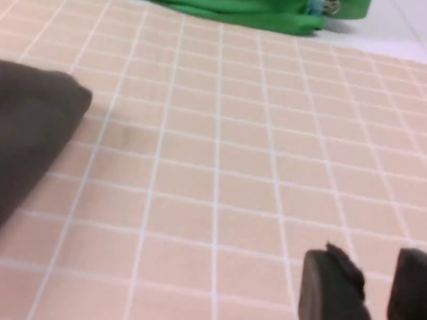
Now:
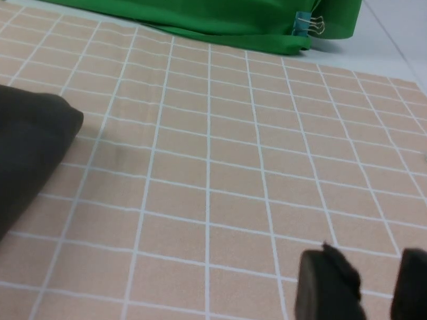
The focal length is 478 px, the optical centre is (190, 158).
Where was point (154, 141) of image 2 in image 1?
[163, 120]
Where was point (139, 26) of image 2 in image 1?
[149, 4]
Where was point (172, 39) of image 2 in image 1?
[183, 18]
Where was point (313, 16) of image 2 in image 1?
out of view
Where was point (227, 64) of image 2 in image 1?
[238, 44]
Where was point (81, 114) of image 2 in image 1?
[90, 93]
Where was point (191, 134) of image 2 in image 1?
[201, 114]
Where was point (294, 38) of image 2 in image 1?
[308, 18]
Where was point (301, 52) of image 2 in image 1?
[314, 32]
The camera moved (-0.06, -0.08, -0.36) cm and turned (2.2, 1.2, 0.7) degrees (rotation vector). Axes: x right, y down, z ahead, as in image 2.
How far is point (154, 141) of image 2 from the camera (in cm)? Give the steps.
In image 1: (163, 120)
Lens distortion: small
Corrected for the turn = (163, 120) rotated by (-2.2, -1.2, -0.7) degrees = (153, 139)
Parallax in y = 139 - 141 = -2 px, too small to triangulate
Depth: about 42.9 cm
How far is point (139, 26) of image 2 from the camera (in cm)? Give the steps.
In image 1: (149, 4)
Lens distortion: small
Corrected for the turn = (149, 4) rotated by (-2.2, -1.2, -0.7) degrees = (138, 24)
Parallax in y = 24 - 26 = -2 px, too small to triangulate
Depth: about 64.0 cm
